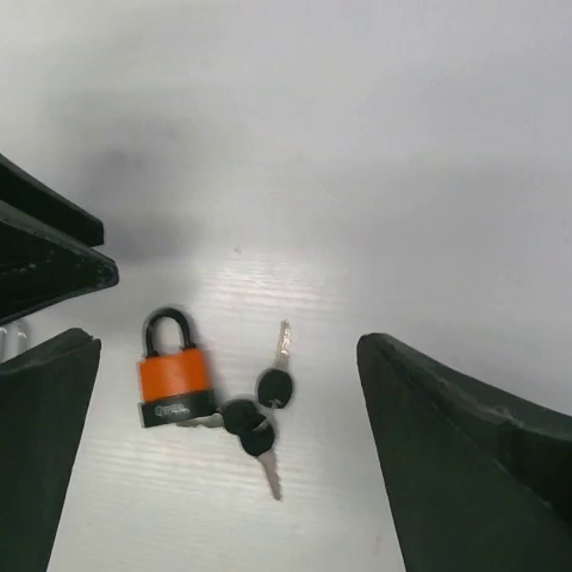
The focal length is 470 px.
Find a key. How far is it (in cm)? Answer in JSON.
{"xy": [256, 443], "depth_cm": 28.4}
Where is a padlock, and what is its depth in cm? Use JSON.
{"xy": [174, 384], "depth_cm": 28.6}
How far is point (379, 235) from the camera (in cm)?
28.7
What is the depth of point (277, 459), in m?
0.29
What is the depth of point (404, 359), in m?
0.11
